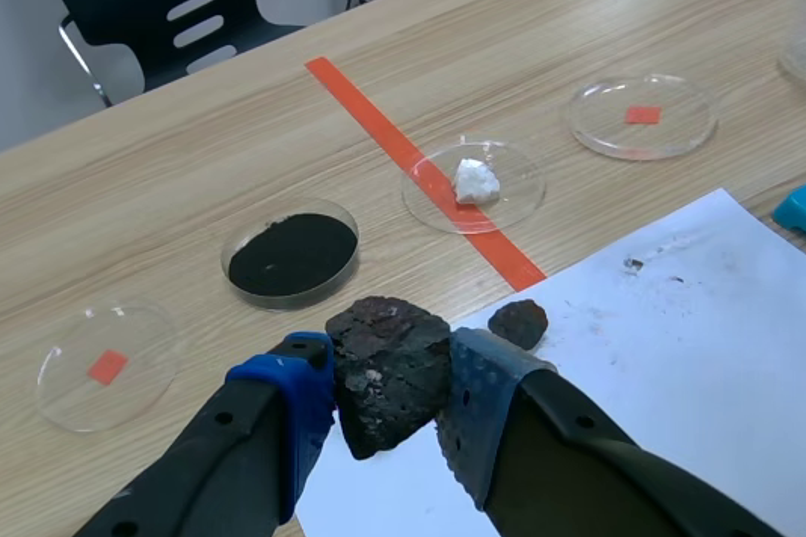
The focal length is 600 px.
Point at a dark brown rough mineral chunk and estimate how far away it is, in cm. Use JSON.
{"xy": [393, 359], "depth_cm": 12.3}
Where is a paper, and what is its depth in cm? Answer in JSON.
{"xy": [681, 325], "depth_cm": 29.7}
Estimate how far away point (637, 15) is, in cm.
47.2
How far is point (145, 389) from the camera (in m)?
0.33
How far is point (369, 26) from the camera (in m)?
0.54
